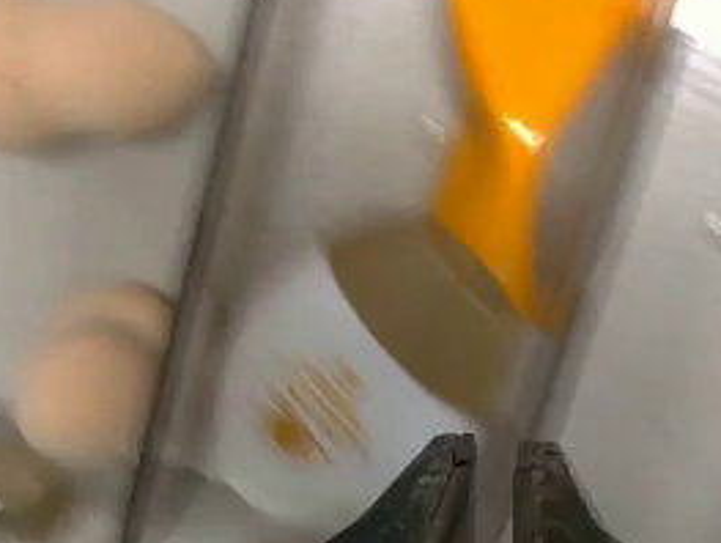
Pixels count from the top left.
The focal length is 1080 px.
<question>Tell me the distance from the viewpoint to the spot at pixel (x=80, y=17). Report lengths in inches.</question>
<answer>10.0 in</answer>
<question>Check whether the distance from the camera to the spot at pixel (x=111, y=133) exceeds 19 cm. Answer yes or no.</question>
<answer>yes</answer>
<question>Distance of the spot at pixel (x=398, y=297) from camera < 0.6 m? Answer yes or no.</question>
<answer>yes</answer>
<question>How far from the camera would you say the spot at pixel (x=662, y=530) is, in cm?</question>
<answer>10.1 cm</answer>
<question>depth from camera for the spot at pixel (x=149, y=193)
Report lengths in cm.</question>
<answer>29.3 cm</answer>
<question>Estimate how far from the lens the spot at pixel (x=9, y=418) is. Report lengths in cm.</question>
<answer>29.4 cm</answer>
